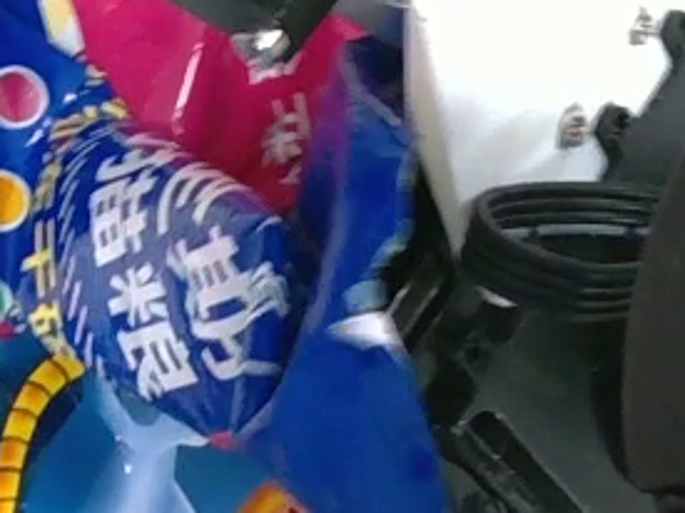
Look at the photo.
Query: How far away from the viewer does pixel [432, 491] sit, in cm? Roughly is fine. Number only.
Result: 11
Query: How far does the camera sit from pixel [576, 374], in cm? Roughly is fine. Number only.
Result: 14
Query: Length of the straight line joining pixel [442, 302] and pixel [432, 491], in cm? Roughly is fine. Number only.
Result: 3
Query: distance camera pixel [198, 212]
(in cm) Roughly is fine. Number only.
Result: 14
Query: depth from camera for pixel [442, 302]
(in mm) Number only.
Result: 137
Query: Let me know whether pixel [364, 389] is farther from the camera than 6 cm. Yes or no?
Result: yes
